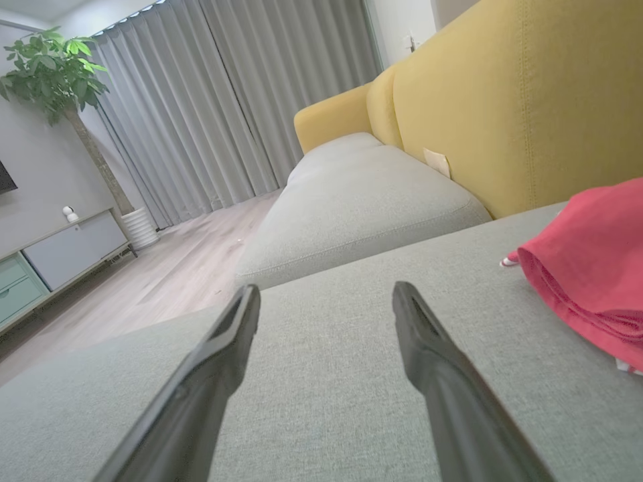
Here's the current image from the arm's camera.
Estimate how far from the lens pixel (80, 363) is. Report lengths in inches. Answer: about 18.2 inches
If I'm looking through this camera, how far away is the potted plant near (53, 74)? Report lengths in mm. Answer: about 2717 millimetres
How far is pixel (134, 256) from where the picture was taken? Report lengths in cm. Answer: about 306.1 centimetres
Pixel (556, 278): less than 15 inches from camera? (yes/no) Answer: yes
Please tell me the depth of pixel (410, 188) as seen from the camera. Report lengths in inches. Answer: about 30.1 inches
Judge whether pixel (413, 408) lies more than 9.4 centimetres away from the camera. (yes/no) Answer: yes
